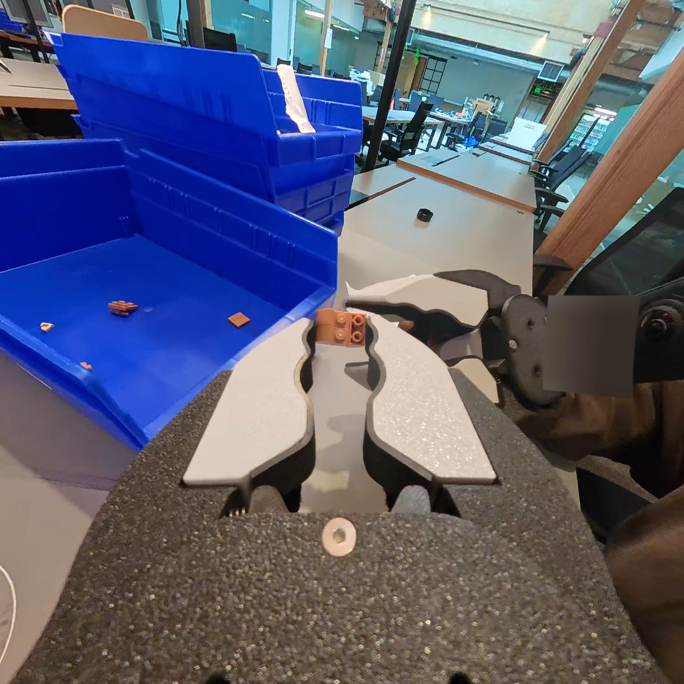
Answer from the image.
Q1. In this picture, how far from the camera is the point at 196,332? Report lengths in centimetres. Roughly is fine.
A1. 27 centimetres.

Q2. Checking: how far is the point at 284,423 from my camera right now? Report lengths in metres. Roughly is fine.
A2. Its depth is about 0.08 metres.

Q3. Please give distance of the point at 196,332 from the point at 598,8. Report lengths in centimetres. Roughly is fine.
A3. I'd say 782 centimetres.

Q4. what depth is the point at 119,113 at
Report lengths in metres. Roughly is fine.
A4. That's 0.32 metres.

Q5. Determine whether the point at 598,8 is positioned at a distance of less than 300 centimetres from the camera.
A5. no

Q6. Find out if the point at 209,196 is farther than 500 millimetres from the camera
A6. no

